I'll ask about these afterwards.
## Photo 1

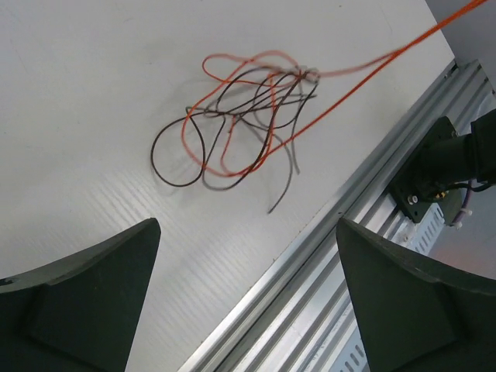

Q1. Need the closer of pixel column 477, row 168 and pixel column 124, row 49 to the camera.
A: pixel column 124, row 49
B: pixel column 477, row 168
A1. A

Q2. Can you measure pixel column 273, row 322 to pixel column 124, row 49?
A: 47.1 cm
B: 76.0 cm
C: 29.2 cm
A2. C

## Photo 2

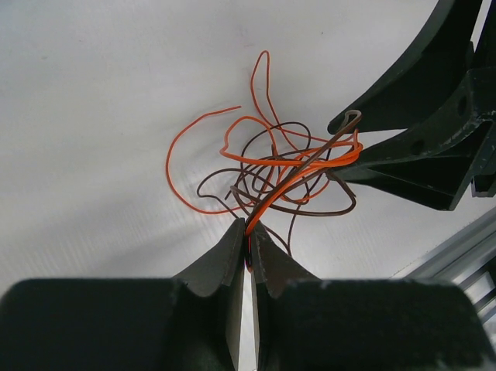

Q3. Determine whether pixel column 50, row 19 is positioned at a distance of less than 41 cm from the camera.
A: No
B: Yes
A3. B

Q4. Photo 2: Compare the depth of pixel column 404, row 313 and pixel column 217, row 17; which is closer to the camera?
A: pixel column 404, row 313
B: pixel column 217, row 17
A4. A

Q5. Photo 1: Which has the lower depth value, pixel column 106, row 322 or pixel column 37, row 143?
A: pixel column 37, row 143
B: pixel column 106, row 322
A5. B

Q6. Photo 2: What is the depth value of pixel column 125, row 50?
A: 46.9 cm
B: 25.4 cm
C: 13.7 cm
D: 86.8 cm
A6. B

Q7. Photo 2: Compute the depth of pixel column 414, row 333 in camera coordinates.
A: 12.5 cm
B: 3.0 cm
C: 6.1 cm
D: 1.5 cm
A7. B

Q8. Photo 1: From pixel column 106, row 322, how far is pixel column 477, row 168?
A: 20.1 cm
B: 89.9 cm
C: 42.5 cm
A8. C

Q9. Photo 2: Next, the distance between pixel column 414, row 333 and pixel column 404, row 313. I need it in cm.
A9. 0.2 cm

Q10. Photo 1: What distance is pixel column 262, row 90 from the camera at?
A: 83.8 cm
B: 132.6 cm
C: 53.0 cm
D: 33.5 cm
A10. D

